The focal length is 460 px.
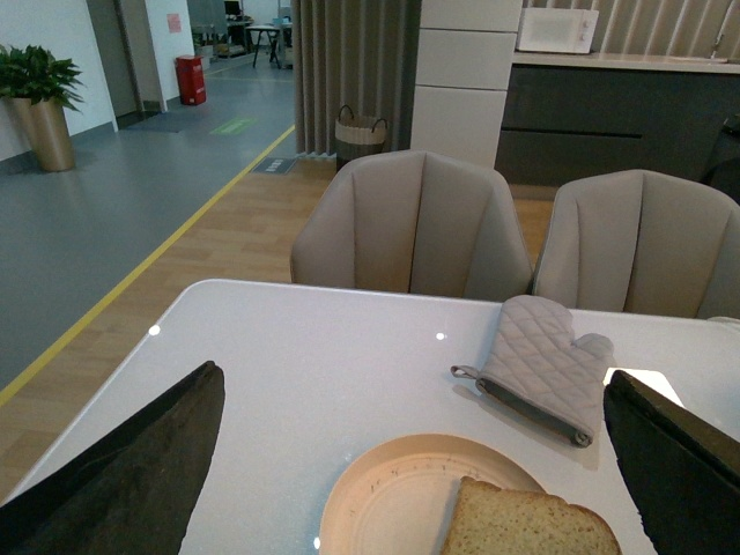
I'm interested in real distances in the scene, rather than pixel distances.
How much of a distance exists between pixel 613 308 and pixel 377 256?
0.468 meters

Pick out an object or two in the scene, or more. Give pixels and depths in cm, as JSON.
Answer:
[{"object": "plate", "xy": [393, 497], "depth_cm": 45.4}]

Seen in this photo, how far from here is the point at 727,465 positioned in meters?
0.070

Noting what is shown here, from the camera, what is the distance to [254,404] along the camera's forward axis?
0.567 metres

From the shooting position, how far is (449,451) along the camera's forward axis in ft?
1.581

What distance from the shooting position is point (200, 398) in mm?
87

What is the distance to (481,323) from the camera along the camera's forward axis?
2.410 ft

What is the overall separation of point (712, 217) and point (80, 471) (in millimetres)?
1019

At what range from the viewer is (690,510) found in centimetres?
7.6

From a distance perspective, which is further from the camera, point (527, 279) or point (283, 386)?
point (527, 279)

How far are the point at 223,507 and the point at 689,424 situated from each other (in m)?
0.459

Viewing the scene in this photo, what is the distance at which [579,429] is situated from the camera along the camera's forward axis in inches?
19.56

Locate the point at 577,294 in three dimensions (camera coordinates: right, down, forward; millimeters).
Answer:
(392, 20, 865)

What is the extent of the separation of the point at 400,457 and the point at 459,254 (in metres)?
0.486

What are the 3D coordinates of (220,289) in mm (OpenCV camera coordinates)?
(-260, 10, 804)

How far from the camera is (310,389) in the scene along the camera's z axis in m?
0.593

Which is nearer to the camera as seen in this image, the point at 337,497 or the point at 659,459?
the point at 659,459

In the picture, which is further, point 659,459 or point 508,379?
point 508,379
